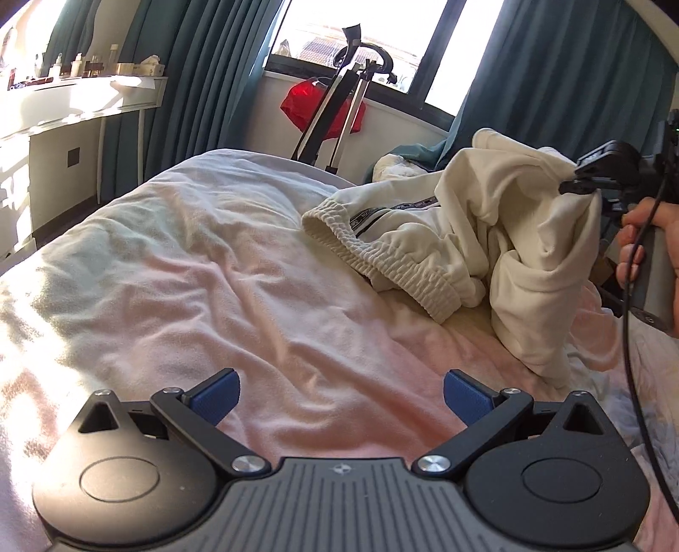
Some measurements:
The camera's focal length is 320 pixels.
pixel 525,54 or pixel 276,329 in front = Pixel 276,329
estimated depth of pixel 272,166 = 50.6 cm
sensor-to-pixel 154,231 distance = 26.9 cm
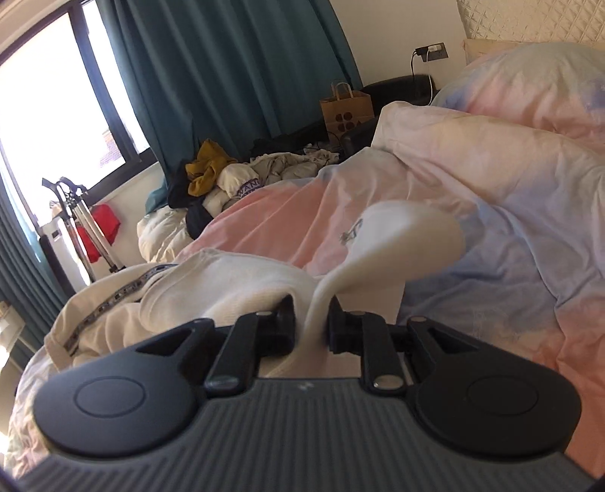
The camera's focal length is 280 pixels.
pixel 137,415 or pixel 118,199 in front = Pixel 137,415
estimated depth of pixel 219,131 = 143.3 cm
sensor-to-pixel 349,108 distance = 140.0 cm
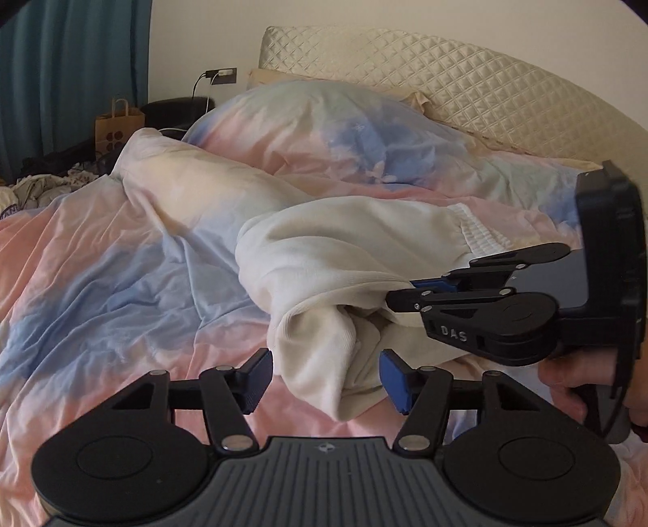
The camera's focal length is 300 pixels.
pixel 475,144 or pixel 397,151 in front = Pixel 397,151
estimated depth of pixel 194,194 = 52.4 cm
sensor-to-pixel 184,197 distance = 53.4 cm
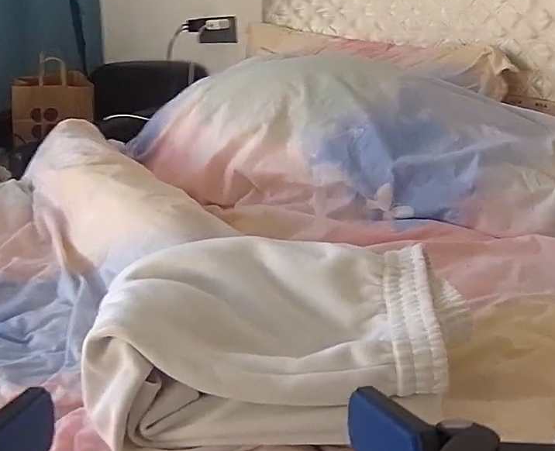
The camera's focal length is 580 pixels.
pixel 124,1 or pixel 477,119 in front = Pixel 477,119
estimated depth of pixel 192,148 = 94.0 cm
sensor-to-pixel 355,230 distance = 78.3 cm
